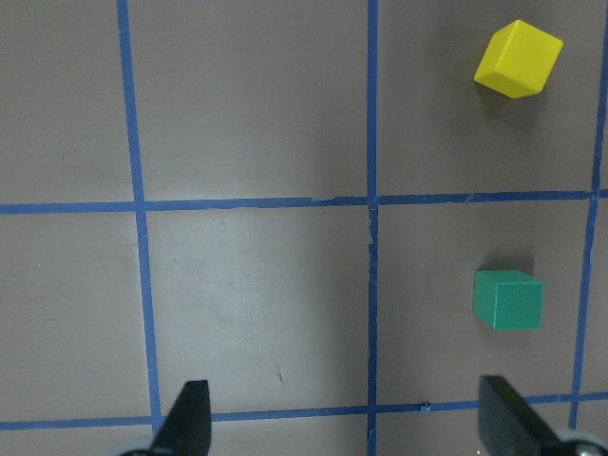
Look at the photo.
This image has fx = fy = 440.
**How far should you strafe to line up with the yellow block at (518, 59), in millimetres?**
Approximately 180 mm right.

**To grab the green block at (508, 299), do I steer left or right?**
I'm going with right.

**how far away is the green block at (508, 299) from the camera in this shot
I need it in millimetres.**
Maybe 438 mm.

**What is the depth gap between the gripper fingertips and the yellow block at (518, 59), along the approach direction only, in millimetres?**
I'd say 259 mm.

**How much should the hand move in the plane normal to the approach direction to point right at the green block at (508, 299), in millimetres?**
You'd move 189 mm right and 42 mm down.

